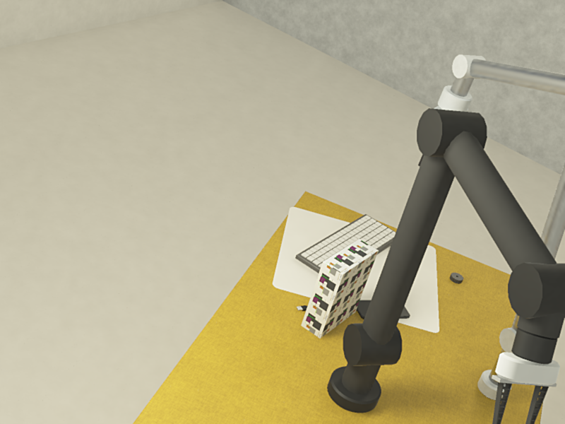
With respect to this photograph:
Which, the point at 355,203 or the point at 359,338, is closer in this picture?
the point at 359,338

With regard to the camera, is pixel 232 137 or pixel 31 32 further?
pixel 31 32

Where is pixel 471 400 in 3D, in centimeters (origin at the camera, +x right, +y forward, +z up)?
(43.8, 210.2, -43.6)

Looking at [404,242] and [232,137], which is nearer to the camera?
[404,242]

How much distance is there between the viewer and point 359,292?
2217 millimetres

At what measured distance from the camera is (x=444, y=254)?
2.614 meters

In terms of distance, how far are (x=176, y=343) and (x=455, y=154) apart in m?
1.925

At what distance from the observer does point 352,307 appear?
7.311 ft

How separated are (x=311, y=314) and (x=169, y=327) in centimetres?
134.9

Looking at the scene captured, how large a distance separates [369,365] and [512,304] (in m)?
0.511

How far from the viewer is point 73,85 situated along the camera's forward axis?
4800mm

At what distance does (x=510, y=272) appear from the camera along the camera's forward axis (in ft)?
14.221

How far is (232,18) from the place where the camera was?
6.207m

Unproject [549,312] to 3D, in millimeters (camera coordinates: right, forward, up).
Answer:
(425, 1440, -160)

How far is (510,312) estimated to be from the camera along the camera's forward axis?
244.8 centimetres

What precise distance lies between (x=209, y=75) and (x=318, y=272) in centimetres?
315.9

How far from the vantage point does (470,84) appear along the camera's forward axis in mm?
2191
